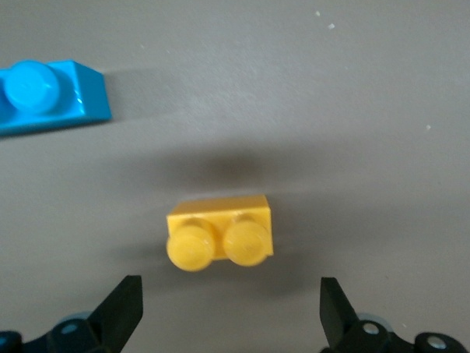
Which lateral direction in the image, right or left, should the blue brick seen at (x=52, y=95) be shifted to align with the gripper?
right
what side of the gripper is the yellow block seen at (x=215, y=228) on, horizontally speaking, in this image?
left
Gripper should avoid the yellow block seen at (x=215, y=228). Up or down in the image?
down
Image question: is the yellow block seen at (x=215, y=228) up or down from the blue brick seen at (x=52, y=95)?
down
